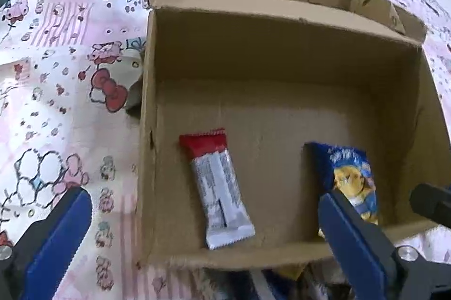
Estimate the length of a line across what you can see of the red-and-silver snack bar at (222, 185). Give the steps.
Actual size ≈ 3.7 cm
Edge pixels: (198, 192), (237, 181)
Size in the image = √((237 - 198)² + (192 - 181)²) = 41 px
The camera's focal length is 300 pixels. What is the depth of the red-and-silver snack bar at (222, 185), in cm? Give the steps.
Depth = focal length · actual size / size in the image = 300 · 3.7 / 41 = 27.1 cm
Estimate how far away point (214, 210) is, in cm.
24.6
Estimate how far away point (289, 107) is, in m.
0.312
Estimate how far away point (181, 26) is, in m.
0.233
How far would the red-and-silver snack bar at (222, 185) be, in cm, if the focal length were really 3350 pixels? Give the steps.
Depth = focal length · actual size / size in the image = 3350 · 3.7 / 41 = 302.3 cm
